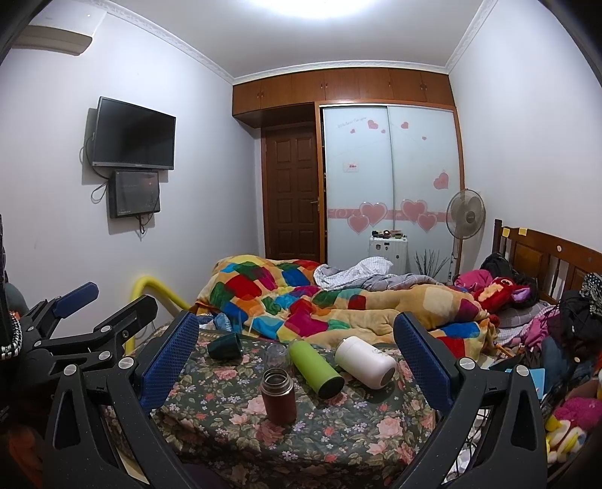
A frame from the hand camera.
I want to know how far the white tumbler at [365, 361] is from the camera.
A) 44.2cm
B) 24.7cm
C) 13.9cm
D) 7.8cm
A) 44.2cm
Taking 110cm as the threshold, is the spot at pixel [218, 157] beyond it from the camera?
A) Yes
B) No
A) Yes
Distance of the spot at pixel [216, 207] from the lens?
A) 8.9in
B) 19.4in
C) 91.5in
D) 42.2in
C) 91.5in
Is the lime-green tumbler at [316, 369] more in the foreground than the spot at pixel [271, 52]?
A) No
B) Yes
B) Yes
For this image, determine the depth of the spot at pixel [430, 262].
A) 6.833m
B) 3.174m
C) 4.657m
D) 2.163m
D) 2.163m
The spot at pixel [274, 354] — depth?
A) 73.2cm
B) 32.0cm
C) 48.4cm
C) 48.4cm
